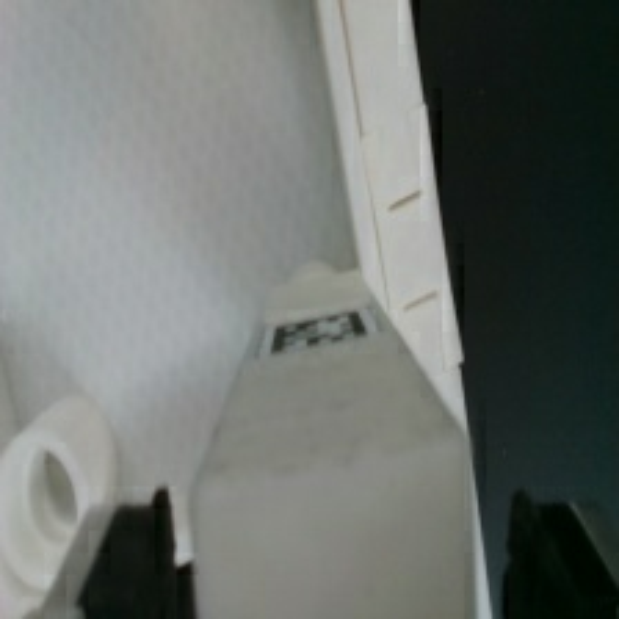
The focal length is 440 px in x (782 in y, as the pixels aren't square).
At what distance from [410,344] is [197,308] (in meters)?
0.083

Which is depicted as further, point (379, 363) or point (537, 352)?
point (537, 352)

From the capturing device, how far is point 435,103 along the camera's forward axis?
16.8 centimetres

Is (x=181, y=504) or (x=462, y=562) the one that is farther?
(x=181, y=504)

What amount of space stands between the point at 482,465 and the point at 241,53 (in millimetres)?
133

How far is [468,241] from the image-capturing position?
0.567 ft

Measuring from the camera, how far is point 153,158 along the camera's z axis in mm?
168

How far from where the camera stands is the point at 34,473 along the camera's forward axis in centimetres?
16.5

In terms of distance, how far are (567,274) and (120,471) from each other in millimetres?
185

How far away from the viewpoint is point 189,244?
0.560 ft

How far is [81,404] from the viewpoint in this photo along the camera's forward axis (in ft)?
0.562

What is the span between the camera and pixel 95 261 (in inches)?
6.72

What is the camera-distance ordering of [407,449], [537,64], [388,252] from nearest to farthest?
[407,449], [388,252], [537,64]

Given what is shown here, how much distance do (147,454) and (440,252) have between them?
122mm

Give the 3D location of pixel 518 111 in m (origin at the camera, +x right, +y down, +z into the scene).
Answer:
(0.079, -0.042, 0.169)

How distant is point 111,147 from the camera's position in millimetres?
167

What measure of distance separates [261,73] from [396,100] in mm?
54

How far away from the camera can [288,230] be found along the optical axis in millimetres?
171

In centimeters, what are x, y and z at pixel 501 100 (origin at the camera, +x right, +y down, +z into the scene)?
(7.2, -4.4, 16.8)

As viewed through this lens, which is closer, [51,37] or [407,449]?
[407,449]

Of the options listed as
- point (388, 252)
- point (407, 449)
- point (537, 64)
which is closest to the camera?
point (407, 449)

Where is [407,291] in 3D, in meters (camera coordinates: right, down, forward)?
(0.032, -0.002, 0.147)
